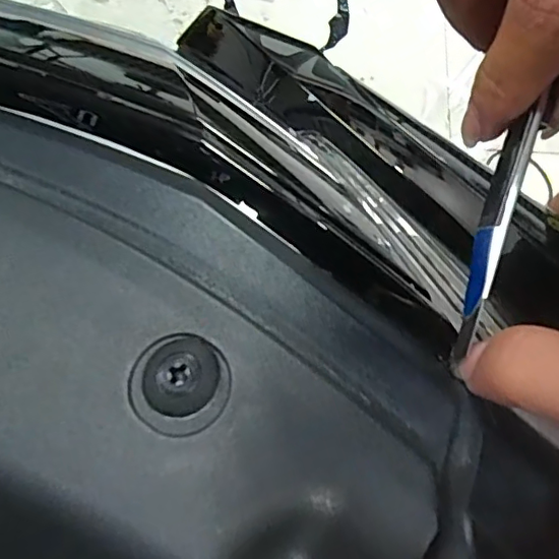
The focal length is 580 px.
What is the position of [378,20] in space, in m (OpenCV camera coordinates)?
(0.249, -0.651, 1.369)

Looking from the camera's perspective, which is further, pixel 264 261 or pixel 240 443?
pixel 264 261

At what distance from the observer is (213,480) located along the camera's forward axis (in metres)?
0.132

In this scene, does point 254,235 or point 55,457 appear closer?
point 55,457

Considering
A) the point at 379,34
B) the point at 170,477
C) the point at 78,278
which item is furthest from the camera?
the point at 379,34

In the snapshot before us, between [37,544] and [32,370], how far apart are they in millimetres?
36

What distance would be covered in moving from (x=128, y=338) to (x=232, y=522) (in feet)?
0.158

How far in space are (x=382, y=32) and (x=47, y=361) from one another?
4.610 feet

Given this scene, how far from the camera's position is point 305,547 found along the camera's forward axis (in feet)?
0.396

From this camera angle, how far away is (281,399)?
0.139 meters

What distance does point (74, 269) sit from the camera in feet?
0.509

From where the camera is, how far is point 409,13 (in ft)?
4.462

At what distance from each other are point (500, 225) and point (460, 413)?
0.047 meters

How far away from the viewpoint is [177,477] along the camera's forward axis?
13.4cm

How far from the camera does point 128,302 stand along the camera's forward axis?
0.151 meters

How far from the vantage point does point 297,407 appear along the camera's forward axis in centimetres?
13.8

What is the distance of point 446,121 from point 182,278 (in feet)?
4.227

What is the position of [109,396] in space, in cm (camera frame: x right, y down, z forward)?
(-3.8, 2.5, 14.2)

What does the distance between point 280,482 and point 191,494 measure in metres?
0.018

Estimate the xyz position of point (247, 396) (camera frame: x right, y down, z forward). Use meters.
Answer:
(-0.007, 0.026, 0.140)

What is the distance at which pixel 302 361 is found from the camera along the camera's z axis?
0.144m

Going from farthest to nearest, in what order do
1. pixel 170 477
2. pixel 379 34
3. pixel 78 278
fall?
pixel 379 34 → pixel 78 278 → pixel 170 477
